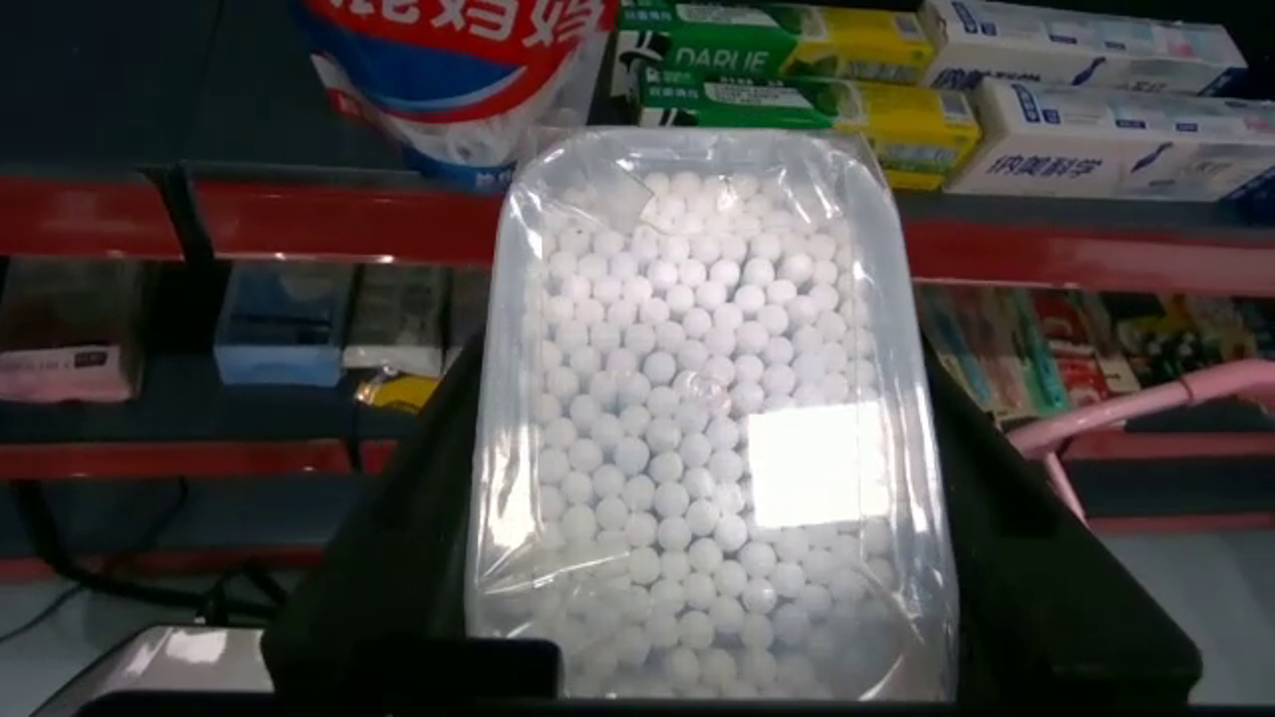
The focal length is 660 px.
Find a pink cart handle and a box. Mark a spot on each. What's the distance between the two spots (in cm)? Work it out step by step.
Pink cart handle: pixel (1242, 377), depth ≈ 45.5 cm
Box: pixel (1078, 140), depth ≈ 36.8 cm
Difference across the image ≈ 22.3 cm
Depth difference = 45.5 - 36.8 = 8.7 cm
Total distance = sqrt(difference across the image^2 + depth difference^2) = sqrt(22.3^2 + 8.7^2) = 23.9 cm
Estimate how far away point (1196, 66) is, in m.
0.423
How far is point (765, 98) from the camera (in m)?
0.335
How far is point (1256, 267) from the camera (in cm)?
44.7
